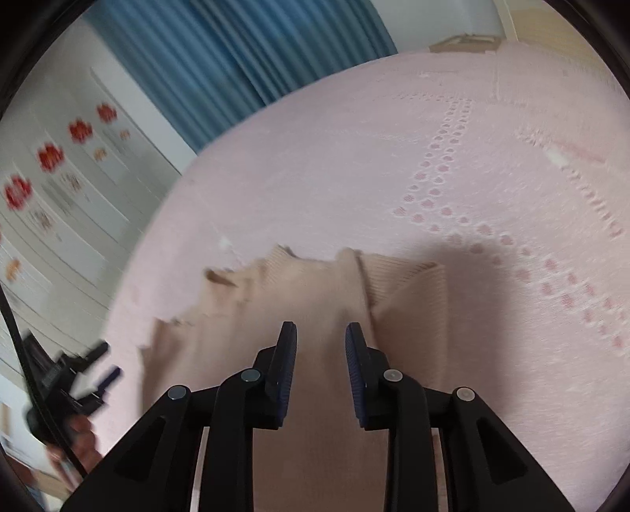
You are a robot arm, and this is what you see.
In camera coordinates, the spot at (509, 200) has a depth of 199mm.
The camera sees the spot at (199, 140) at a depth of 1720mm.
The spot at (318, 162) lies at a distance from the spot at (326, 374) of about 366mm.
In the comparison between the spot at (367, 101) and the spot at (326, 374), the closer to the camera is the spot at (326, 374).
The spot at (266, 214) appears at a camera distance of 396mm.
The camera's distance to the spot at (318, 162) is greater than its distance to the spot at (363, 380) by 338mm.
